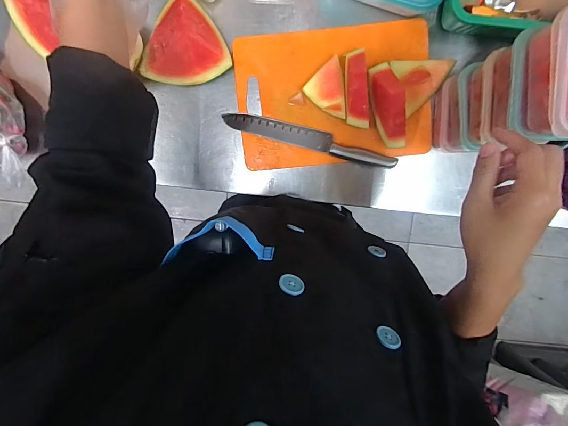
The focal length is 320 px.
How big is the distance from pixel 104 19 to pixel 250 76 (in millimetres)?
231

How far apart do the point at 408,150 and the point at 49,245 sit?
1.546ft

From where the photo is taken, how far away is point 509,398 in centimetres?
97.4

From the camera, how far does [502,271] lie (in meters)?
0.276

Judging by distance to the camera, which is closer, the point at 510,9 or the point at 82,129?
the point at 82,129

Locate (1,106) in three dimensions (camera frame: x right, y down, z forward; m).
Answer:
(-0.386, -0.146, 0.440)

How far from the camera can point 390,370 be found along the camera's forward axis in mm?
219

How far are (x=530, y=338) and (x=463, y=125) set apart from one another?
1420 millimetres

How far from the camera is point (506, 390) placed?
997 mm

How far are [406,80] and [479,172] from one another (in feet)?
0.813

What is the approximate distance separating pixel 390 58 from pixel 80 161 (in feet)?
1.470

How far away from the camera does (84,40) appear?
0.292m

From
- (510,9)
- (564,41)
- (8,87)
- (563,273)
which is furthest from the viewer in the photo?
(563,273)

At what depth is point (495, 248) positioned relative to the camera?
0.882ft

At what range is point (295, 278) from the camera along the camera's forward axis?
24.0 cm

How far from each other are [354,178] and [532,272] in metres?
1.285

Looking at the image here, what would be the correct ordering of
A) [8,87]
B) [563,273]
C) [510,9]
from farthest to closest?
[563,273]
[8,87]
[510,9]

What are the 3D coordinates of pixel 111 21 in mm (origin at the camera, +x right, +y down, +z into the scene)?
(-160, -178, 298)

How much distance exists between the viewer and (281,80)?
49.1 cm

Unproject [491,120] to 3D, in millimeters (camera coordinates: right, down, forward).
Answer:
(232, -104, 360)

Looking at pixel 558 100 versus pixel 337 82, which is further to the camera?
pixel 337 82

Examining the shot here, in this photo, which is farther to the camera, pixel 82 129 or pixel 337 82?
pixel 337 82

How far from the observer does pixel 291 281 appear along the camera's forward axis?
235 millimetres
